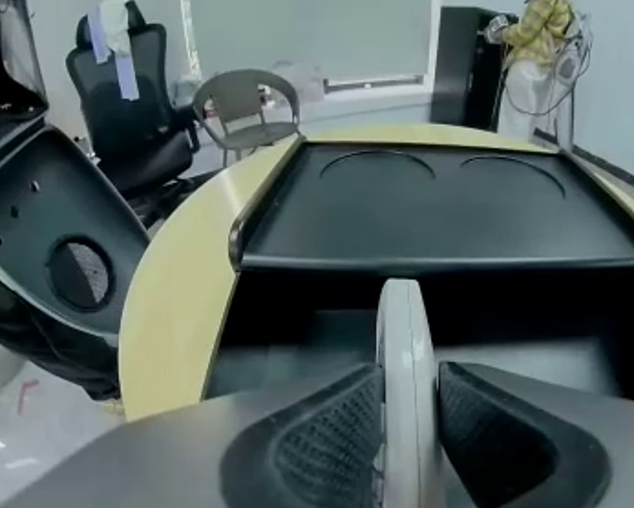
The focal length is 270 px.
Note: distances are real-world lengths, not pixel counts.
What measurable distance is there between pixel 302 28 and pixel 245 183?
6.911 feet

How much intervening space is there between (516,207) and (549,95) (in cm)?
192.5

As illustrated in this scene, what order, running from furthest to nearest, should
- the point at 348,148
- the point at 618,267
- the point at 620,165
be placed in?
the point at 620,165, the point at 348,148, the point at 618,267

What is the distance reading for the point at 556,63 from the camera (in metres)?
1.008

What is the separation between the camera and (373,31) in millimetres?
1890

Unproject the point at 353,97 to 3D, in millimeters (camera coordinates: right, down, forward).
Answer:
(246, -1315, 2134)

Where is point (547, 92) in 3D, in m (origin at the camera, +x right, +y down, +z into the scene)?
(1.384, -1.045, 1.163)

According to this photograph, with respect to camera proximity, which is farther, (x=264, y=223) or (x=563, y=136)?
(x=563, y=136)

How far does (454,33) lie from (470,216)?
234.8 centimetres

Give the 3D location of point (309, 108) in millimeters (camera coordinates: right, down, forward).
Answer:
(-105, -1133, 2069)

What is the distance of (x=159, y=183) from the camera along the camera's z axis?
4.165 feet

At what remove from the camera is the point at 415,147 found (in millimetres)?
221

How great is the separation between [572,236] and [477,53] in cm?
224.4

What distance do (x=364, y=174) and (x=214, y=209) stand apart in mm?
213

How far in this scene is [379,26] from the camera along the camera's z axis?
1.866m

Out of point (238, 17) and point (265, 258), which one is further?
point (238, 17)

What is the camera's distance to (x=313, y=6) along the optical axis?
5.473ft

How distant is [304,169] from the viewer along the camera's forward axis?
0.708ft

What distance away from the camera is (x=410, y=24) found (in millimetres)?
1885

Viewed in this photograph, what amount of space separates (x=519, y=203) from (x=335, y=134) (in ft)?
1.359

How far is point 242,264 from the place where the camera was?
149 millimetres

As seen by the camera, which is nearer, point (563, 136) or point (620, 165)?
point (563, 136)

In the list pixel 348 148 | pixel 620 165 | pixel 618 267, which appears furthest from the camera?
pixel 620 165
